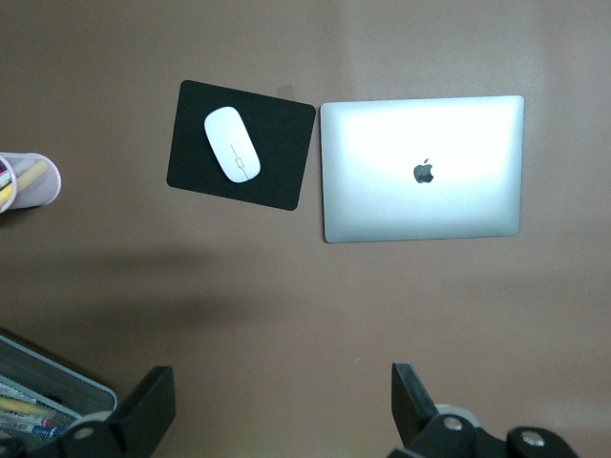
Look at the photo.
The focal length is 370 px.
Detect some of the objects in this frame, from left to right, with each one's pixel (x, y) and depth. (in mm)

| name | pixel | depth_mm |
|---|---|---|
| white pen cup | [29, 179] | 514 |
| yellow marker | [40, 167] | 543 |
| black mesh basket | [41, 397] | 557 |
| white computer mouse | [229, 139] | 537 |
| black mouse pad | [280, 131] | 558 |
| silver laptop | [447, 168] | 559 |

